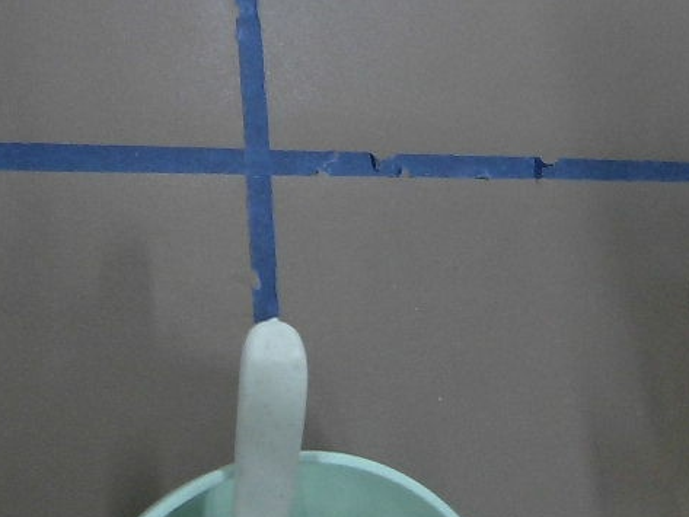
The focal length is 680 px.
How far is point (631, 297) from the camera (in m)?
0.29
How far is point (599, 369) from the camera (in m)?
0.28
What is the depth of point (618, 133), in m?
0.31
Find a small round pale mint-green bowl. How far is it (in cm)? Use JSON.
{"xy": [359, 507], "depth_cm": 20.2}
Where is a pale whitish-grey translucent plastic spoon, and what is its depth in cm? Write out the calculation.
Location: (271, 386)
Edges: (237, 437), (301, 441)
Span in the image = √((301 - 237)² + (441 - 437)²) = 64 px
Real span ≈ 1.6 cm
Depth = focal length · real span / span in the image = 680 · 1.6 / 64 = 17.0 cm
